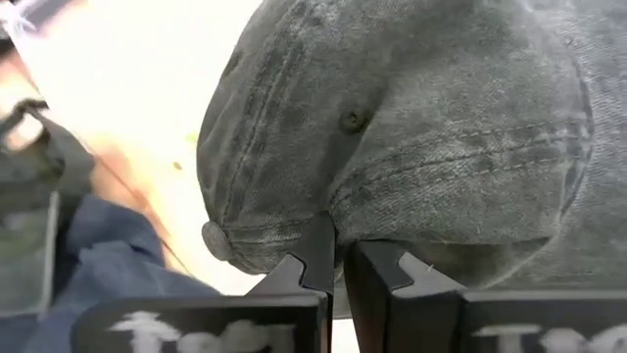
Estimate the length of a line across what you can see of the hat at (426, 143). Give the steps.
Real span ≈ 12.3 cm
Opposite edges: (198, 143), (591, 143)
Span in pixels = 591 - 198 = 393 px
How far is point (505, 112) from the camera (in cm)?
8.0
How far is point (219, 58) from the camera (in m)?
0.482
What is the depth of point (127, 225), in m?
0.396
